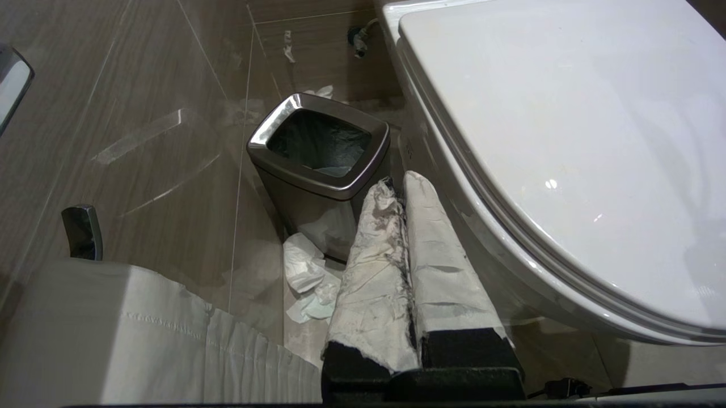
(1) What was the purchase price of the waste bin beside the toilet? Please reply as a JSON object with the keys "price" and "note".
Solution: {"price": null, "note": "The purchase price cannot be determined from the photo."}
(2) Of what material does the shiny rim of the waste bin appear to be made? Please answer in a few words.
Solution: Polished metal
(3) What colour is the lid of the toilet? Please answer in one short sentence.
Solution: The lid of the toilet is white.
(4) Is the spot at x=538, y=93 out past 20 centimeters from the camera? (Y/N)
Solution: Y
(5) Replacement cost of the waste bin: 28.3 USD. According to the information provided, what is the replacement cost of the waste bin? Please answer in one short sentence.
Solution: The replacement cost of the waste bin is 28.3 USD.
